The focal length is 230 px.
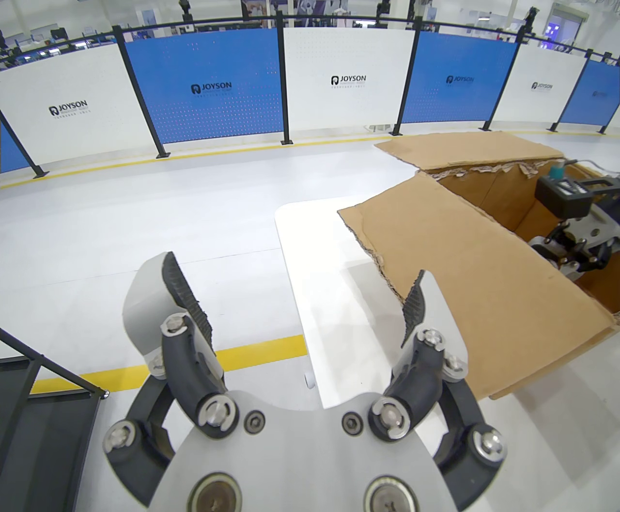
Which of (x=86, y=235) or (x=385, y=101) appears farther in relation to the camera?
(x=385, y=101)

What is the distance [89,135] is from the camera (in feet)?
7.38

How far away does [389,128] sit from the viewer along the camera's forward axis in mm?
2958

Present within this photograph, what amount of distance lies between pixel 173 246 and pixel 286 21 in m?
2.42

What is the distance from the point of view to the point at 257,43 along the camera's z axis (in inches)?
82.04

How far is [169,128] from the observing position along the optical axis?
2.39m

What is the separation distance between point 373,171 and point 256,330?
1.88 meters

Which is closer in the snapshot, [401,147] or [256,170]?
[401,147]

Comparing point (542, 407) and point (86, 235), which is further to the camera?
point (86, 235)

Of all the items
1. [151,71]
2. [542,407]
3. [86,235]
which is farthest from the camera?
[151,71]

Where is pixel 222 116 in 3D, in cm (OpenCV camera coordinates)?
(-84.0, -156.3, 243.8)

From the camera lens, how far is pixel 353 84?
2.48m

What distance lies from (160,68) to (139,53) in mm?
194

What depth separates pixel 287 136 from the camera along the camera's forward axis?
2.71 metres

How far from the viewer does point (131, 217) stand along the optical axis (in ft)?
5.56

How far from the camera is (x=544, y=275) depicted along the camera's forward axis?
149mm

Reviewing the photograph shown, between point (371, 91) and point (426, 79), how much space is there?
67.3 cm

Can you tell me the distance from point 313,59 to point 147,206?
2138 millimetres

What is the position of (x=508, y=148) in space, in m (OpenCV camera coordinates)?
(0.337, -0.184, 0.353)

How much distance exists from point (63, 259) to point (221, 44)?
223.0cm

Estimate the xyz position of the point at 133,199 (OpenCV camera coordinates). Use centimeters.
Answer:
(-139.3, -51.7, 187.9)

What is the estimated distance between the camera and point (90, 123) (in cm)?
218.3

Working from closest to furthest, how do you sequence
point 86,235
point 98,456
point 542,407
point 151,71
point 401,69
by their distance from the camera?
point 542,407, point 98,456, point 86,235, point 151,71, point 401,69
